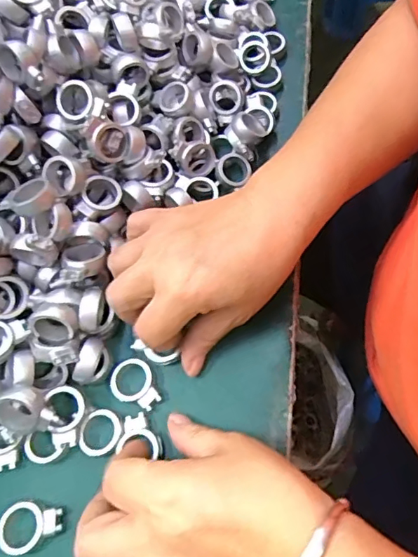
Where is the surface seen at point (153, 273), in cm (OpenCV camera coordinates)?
(-3.0, -0.5, 28.4)

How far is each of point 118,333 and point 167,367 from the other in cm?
4.5

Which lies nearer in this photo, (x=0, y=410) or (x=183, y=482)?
(x=183, y=482)

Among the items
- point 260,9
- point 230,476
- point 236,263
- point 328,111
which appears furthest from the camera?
point 260,9

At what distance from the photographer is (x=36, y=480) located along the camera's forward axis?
325 mm

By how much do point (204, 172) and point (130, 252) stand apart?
90 mm

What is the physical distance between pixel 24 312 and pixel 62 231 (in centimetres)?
5.5

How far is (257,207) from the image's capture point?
278mm

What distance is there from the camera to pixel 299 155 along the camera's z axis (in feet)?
0.944

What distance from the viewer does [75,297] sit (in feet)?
1.028

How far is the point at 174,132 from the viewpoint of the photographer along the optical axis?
1.121 ft

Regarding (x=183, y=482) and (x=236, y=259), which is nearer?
(x=183, y=482)

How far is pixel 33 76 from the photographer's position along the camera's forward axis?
30.9cm

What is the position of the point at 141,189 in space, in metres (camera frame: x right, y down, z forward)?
(-0.044, -0.061, 0.334)

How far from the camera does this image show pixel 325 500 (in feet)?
0.782

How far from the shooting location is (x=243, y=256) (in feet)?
0.886

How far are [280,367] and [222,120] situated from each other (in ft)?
0.616

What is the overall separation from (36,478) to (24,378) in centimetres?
6.2

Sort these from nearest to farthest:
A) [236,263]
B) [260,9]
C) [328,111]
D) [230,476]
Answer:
1. [230,476]
2. [236,263]
3. [328,111]
4. [260,9]

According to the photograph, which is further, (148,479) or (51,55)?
(51,55)

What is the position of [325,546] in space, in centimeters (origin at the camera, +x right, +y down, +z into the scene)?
(5.3, 11.6, 22.4)

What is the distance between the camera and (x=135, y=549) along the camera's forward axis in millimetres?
248

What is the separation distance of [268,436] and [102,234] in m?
0.162
